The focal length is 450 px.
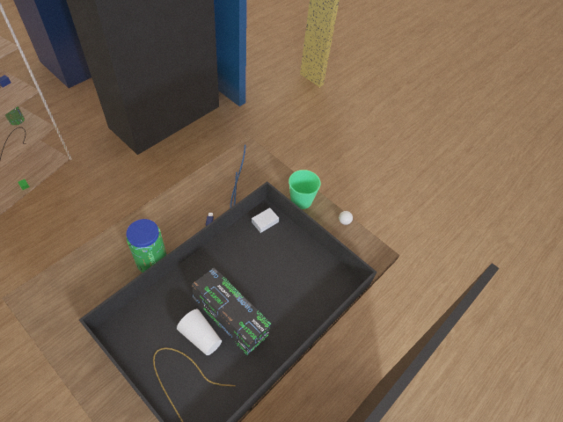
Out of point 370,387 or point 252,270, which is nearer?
point 252,270

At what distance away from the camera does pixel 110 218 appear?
7.412 ft

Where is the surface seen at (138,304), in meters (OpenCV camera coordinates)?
(-0.358, 0.234, 1.128)

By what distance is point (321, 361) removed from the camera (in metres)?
1.925

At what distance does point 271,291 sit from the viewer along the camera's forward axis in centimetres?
117.5

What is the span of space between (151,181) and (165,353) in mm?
1496

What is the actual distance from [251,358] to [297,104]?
2057 millimetres

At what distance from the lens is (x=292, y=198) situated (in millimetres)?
1310

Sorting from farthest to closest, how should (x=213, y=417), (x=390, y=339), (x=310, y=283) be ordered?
(x=390, y=339), (x=310, y=283), (x=213, y=417)

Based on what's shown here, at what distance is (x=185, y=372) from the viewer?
1043mm

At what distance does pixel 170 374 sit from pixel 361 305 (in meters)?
1.224

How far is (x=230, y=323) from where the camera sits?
3.397ft

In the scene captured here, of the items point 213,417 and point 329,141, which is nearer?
point 213,417

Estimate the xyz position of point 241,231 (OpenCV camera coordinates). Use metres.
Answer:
(-0.113, 0.058, 1.274)

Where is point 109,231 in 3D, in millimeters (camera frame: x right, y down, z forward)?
(-475, 57, 1246)

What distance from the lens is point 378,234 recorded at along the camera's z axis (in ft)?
7.624

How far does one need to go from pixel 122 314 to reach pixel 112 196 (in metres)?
1.359

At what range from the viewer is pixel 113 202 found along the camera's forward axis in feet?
7.596

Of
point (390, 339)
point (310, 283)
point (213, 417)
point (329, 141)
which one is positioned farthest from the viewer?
point (329, 141)

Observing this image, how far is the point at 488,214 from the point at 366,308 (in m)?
0.929

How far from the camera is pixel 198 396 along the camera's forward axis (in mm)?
1014

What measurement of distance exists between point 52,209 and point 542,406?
2418 millimetres

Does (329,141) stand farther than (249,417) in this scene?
Yes
